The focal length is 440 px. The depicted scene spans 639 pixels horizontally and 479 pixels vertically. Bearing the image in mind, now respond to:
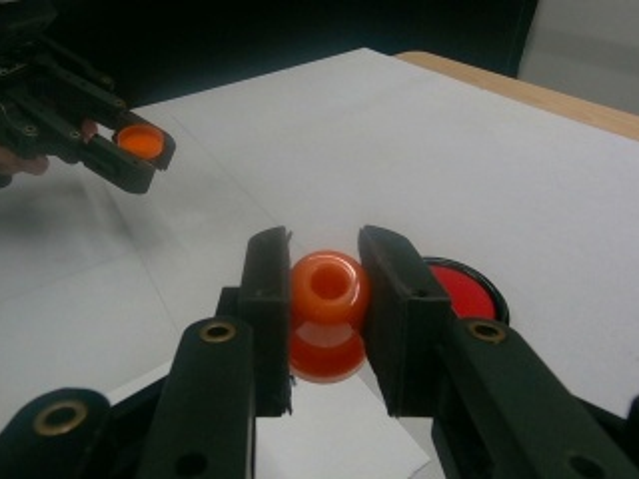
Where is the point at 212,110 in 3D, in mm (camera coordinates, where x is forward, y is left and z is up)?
(456, 115, 138)

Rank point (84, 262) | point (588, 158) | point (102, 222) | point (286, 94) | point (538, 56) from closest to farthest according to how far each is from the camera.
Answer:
point (84, 262), point (102, 222), point (588, 158), point (286, 94), point (538, 56)

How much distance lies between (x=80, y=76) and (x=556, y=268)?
31.8 centimetres

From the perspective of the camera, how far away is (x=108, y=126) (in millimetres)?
274

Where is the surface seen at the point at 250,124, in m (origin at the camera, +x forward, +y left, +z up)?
(0.429, 0.069, 0.115)

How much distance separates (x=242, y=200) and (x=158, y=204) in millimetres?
65

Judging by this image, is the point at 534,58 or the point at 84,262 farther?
the point at 534,58

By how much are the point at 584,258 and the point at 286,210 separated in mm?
191

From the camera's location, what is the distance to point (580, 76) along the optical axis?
1518 millimetres

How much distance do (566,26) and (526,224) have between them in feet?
5.008

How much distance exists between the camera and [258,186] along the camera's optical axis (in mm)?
343

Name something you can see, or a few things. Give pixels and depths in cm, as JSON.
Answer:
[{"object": "orange stamp", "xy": [328, 312], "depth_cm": 8.1}]

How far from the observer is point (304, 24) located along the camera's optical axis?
65.3 centimetres

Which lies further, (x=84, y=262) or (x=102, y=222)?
(x=102, y=222)

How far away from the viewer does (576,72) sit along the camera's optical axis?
1518 mm

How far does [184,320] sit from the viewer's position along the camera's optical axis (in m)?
0.239

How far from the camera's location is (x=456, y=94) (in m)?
0.468

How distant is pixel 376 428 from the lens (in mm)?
190
